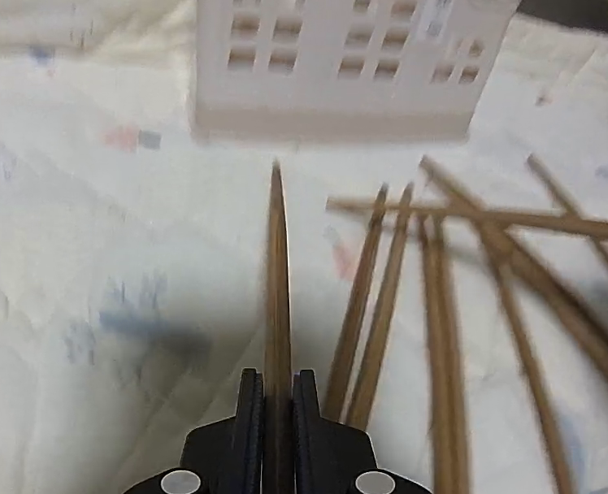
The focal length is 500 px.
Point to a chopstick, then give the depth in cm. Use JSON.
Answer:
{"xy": [275, 302], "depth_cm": 20.8}

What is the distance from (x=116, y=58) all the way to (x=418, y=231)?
22.6 cm

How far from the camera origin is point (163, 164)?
0.866ft

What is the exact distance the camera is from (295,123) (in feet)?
0.944

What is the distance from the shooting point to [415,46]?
26.6 cm

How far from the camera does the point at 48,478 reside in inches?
5.54

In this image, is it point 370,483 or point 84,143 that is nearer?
point 370,483

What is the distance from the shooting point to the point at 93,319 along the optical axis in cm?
18.9

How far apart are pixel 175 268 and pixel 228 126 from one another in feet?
0.346

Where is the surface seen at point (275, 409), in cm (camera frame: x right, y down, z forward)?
(-0.7, 4.0, 11.8)

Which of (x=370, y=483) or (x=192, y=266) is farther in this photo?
(x=192, y=266)

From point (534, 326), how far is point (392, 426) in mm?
97

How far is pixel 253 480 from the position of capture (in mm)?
81

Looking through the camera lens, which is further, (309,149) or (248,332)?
(309,149)

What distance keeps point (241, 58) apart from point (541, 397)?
0.224m

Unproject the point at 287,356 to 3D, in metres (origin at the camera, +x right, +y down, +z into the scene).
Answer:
(-0.006, 0.042, 0.190)

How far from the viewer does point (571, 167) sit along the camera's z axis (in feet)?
1.131

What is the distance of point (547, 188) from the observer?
314 mm
